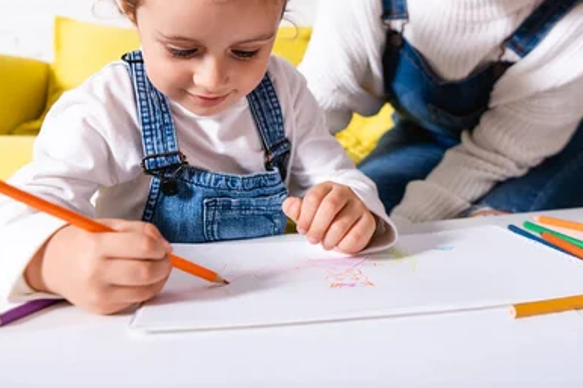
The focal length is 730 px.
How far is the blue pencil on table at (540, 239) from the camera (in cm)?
65.7
